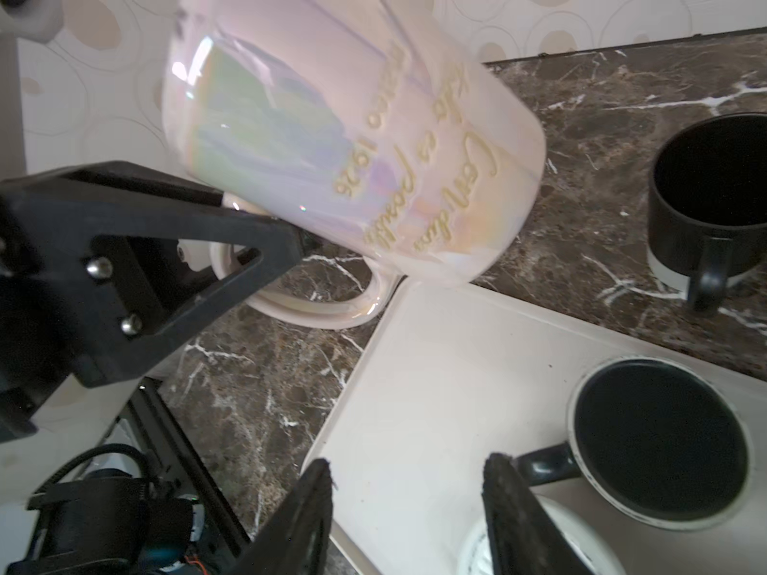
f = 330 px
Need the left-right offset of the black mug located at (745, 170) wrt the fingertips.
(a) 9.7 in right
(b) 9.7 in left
a
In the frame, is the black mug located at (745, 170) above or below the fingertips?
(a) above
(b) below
a
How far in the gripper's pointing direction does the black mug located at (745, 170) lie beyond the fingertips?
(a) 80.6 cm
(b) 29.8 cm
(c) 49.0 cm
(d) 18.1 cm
d
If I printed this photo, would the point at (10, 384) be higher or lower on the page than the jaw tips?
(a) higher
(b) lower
a
